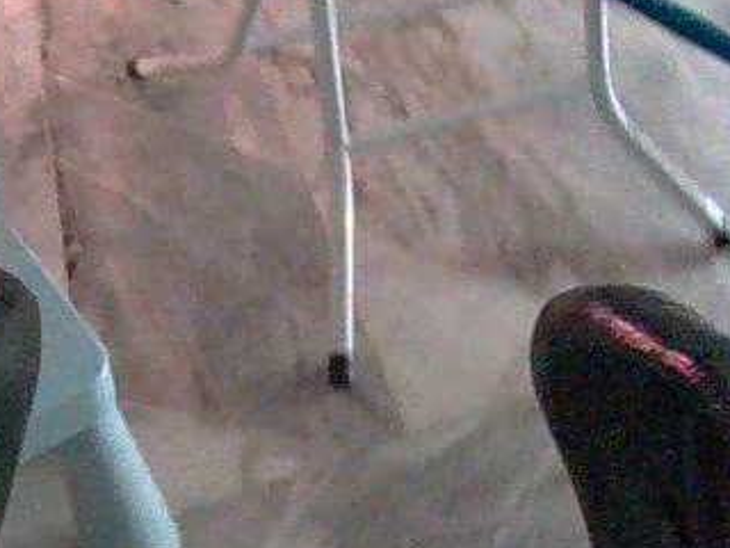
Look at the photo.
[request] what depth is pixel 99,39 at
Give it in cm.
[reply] Roughly 130.0cm.
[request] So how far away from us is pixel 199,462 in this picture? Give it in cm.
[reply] Roughly 86.3cm.
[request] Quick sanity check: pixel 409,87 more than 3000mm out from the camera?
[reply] No.
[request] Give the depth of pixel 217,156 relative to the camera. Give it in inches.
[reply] Roughly 45.1in.
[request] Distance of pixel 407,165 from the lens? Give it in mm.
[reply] Roughly 1163mm.
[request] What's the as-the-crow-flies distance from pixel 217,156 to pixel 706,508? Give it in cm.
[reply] Roughly 110.4cm.
